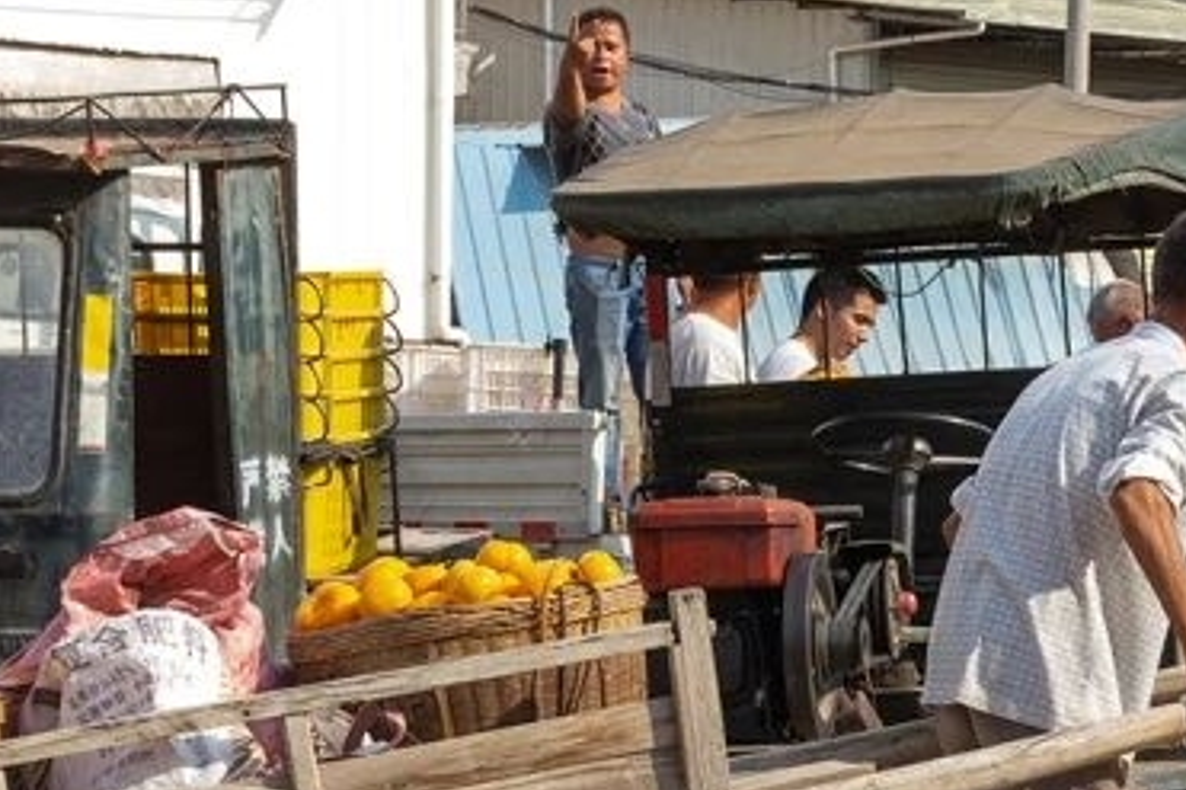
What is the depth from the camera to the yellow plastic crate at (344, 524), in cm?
1093.0
